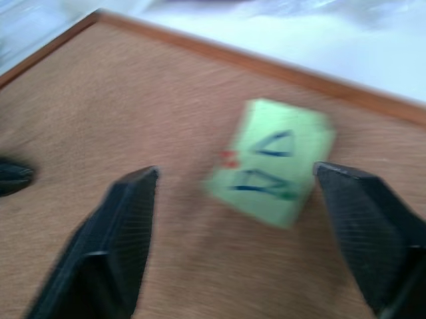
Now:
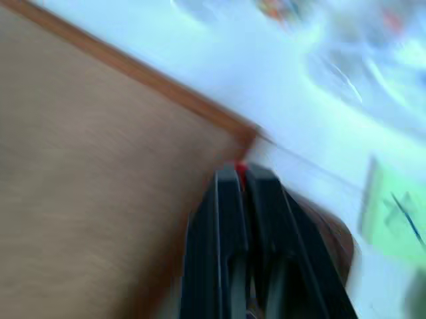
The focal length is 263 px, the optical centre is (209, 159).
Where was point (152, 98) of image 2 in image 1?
[321, 107]
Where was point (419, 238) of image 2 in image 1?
out of view
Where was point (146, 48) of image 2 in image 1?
[295, 53]
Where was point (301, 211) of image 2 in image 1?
on the gripper
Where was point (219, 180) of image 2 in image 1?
on the gripper
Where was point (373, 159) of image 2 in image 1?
out of view
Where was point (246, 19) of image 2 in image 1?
out of view
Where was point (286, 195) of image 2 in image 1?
on the gripper
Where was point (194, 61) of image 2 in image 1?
[357, 58]
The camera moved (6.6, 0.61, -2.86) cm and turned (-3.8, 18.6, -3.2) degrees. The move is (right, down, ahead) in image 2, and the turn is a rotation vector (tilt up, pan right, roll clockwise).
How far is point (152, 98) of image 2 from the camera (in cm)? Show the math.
In image 1: (321, 107)
Lens distortion: small
With the camera's turn undone = (321, 107) rotated by (3.8, -18.6, 3.2) degrees = (233, 97)
Parallax in x = 233 − 152 = 81 px
Pixels from centre = 233 − 209 = 24 px
Depth = (focal length × move right − pixels from centre × move ahead) / parallax = (263 × 6.6 − 24 × (-2.86)) / 81 = (1735.8 − (-68.64)) / 81 = 1804.44 / 81 = 22.3 cm
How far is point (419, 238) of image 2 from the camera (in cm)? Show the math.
In image 1: out of view, so can't triangulate
Estimated depth ≈ 19.8 cm
